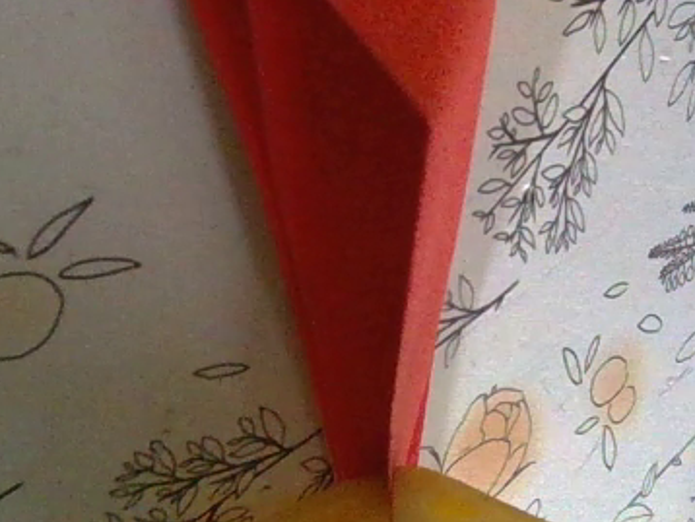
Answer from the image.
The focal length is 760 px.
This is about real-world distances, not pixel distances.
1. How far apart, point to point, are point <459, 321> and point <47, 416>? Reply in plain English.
roughly 5.0 centimeters
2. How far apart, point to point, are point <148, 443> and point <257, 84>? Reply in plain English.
roughly 3.7 centimeters
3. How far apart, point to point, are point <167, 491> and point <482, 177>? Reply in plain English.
roughly 5.1 centimeters
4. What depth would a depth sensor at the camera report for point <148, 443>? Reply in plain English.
I'd estimate 7.7 centimeters.
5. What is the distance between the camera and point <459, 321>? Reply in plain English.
9.7 centimeters from the camera.
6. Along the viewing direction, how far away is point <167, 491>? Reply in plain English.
It's roughly 8.0 centimeters from the lens.
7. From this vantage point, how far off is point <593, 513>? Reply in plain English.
The depth is 12.3 centimeters.
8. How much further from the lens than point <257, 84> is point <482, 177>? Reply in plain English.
Point <482, 177> is farther by 2.1 centimeters.
